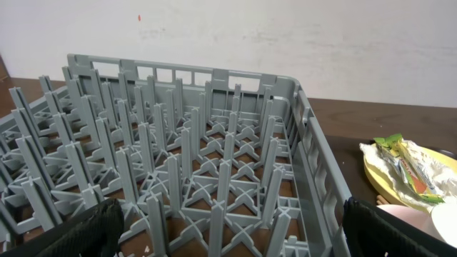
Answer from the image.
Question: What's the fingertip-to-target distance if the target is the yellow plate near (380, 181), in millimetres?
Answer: 323

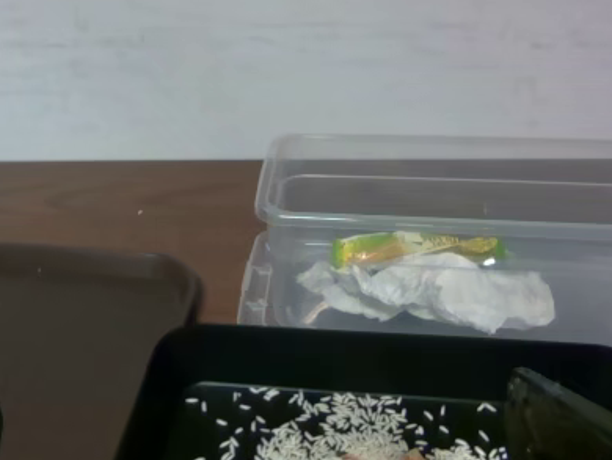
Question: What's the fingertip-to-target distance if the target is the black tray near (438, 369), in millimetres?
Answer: 236

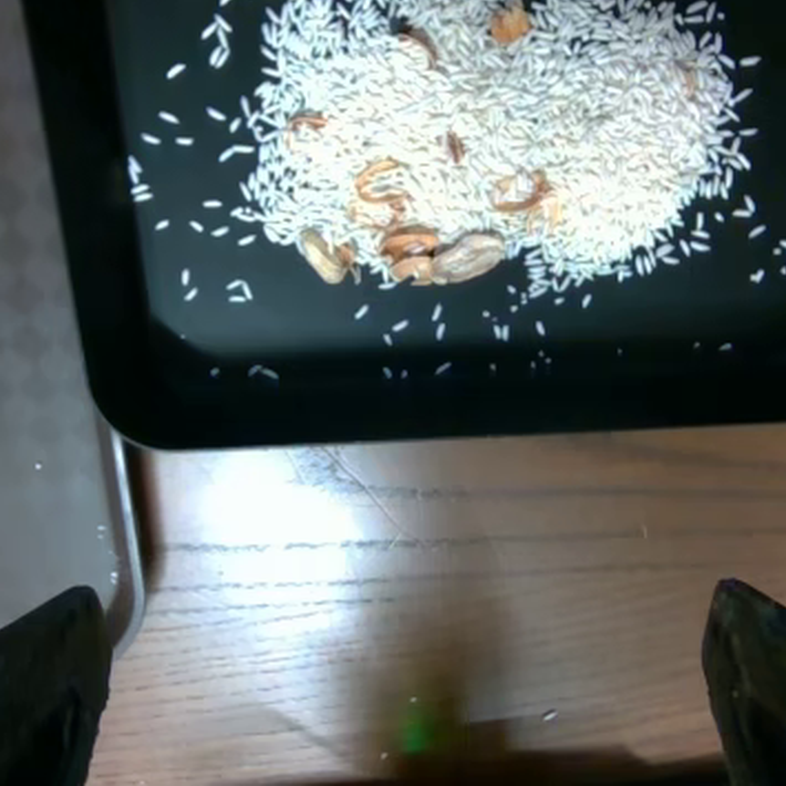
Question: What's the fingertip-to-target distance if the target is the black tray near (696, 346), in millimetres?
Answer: 217

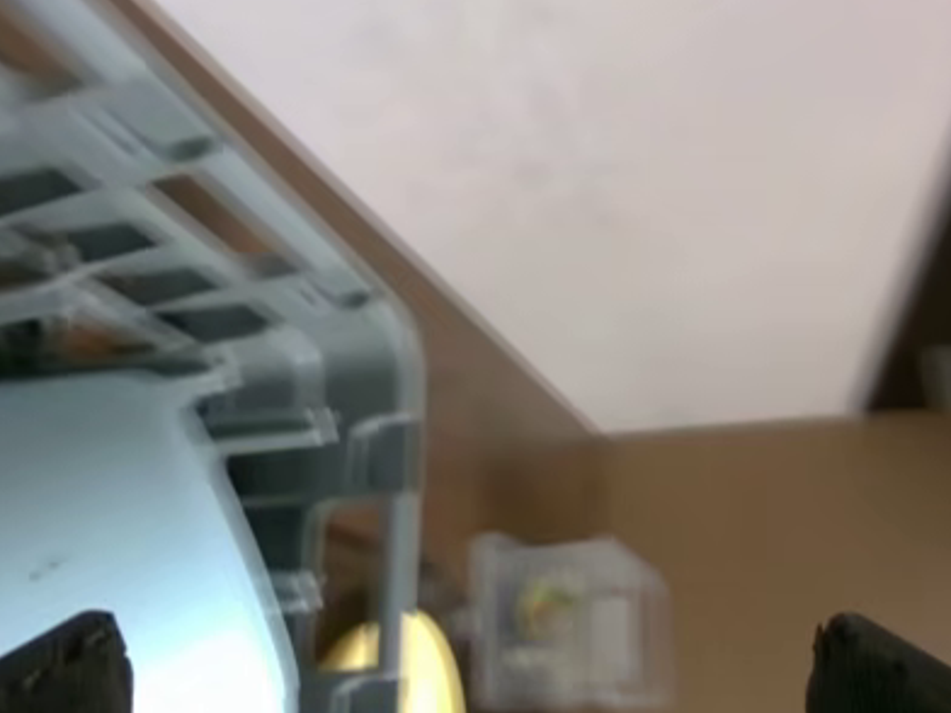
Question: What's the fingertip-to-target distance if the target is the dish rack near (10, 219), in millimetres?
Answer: 209

